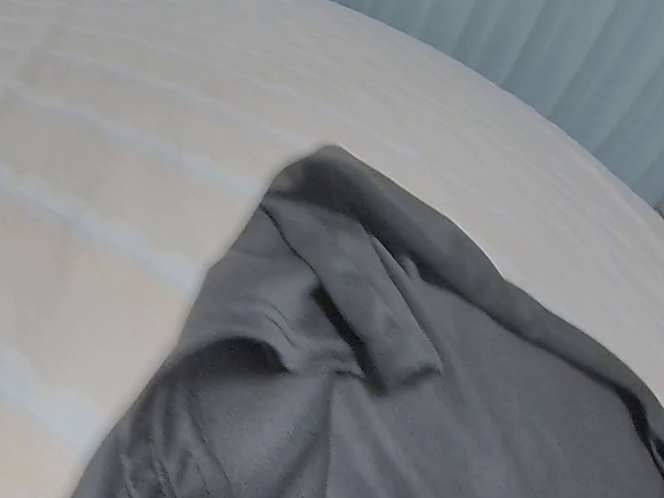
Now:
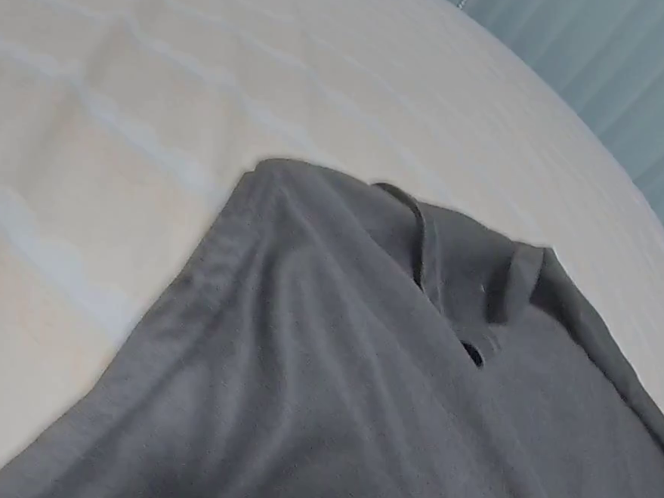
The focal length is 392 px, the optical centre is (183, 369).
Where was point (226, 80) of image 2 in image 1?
out of view
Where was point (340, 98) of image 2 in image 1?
[42, 99]
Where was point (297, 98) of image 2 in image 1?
out of view
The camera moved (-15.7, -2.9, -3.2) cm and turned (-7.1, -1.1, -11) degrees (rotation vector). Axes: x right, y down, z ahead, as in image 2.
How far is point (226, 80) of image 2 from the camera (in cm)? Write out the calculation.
Match in image 1: out of view, so can't triangulate
Estimated depth ≈ 20.0 cm
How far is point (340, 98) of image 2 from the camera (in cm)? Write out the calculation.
Match in image 1: (42, 99)
Lens distortion: too large to triangulate
Estimated depth ≈ 22.4 cm
